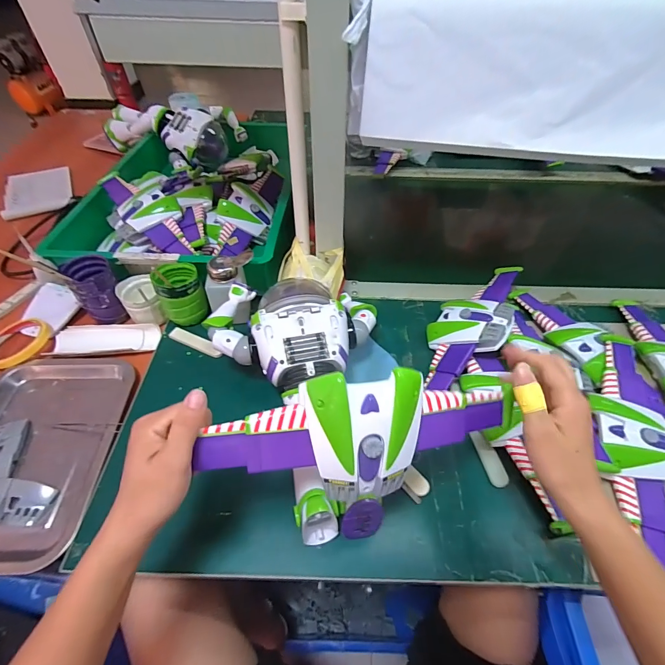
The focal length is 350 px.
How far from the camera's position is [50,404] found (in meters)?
0.475

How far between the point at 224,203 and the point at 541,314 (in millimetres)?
566

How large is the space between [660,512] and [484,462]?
178 mm

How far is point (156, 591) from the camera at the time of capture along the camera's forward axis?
398 millimetres

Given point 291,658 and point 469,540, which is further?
point 291,658

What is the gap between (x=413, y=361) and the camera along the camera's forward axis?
20.53 inches

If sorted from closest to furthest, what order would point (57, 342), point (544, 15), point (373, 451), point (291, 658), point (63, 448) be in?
point (373, 451)
point (544, 15)
point (63, 448)
point (57, 342)
point (291, 658)

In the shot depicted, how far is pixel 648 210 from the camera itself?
1030 mm

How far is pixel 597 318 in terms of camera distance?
0.589 m

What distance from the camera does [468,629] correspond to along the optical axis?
0.428 m

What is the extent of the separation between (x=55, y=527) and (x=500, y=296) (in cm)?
62.8

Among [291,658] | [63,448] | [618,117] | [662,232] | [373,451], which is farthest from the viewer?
[662,232]

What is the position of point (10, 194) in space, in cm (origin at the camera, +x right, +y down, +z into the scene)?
(-68.8, -29.4, 75.6)

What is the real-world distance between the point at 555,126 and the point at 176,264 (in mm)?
515

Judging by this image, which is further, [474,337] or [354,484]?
[474,337]

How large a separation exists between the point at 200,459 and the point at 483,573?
0.303 meters

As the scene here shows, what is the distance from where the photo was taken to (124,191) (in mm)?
650

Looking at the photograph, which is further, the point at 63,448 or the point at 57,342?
the point at 57,342

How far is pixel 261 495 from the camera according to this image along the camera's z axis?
0.406 meters

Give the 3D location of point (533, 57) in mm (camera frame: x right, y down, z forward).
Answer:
(205, -281, 362)

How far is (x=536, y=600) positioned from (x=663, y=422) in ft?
0.859

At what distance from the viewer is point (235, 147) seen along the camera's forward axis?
0.860 meters

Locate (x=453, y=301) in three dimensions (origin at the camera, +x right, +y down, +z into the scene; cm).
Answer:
(19.3, -4.9, 56.1)
